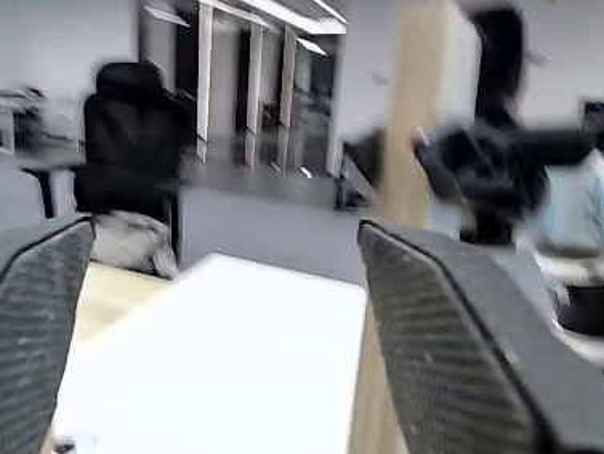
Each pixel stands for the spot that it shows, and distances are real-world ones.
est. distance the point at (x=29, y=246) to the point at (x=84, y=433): 56 centimeters
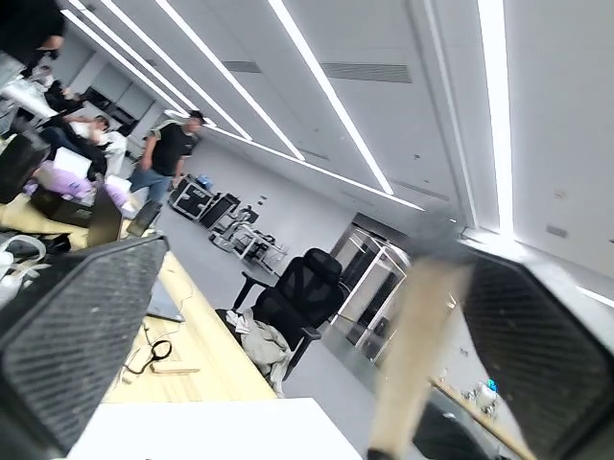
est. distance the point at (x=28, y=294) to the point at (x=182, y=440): 59 centimeters
